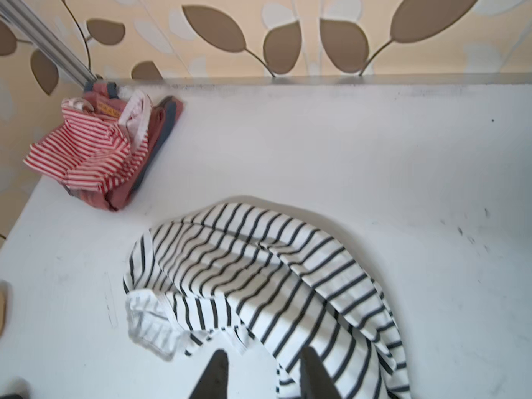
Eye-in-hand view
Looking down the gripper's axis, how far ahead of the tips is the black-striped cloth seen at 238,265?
The approach-axis offset between the TCP and the black-striped cloth seen at 238,265 is 235 mm.
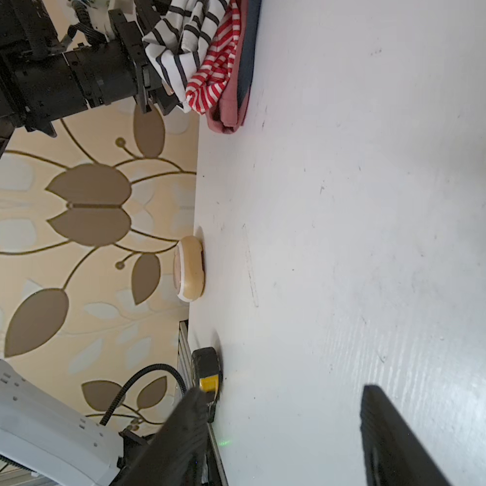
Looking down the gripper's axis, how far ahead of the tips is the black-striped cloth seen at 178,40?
The approach-axis offset between the TCP and the black-striped cloth seen at 178,40 is 326 mm.
